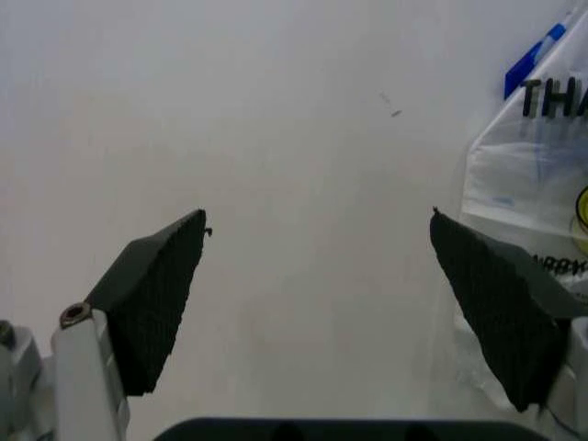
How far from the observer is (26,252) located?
0.403 meters

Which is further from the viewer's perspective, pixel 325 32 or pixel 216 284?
pixel 216 284

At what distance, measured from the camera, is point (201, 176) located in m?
0.375

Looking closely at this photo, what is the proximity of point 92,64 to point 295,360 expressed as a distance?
382 mm

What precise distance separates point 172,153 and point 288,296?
0.202 meters

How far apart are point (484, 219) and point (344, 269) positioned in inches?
6.59

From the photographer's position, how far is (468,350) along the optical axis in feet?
1.137

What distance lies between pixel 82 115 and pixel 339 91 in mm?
319

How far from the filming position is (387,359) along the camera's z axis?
404 millimetres

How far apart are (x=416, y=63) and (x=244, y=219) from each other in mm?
249

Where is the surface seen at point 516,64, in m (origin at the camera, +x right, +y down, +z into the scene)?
(0.254, -0.133, 0.333)

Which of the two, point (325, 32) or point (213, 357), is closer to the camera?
point (325, 32)

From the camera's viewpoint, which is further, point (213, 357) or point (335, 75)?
point (213, 357)

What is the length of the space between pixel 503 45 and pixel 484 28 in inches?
1.02

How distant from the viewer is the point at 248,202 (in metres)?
0.377

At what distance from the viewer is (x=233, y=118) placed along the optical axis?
361 millimetres

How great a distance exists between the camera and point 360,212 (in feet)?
1.226

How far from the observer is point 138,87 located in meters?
0.359

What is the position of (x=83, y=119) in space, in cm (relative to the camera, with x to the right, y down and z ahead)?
(-26.2, -9.6, 36.9)

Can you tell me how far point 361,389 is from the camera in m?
0.413

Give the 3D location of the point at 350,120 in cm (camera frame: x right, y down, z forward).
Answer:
(7.0, -9.1, 35.7)
